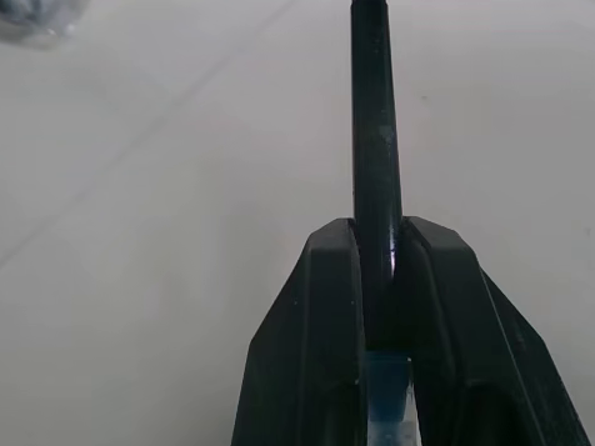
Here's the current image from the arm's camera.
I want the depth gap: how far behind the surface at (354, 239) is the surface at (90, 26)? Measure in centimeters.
24.0 cm
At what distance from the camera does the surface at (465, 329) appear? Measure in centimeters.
6.4 cm
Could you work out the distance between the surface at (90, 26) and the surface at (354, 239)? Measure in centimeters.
31.1 cm
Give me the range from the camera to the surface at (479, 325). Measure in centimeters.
6.4 cm
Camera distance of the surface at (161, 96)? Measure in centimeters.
27.5 cm
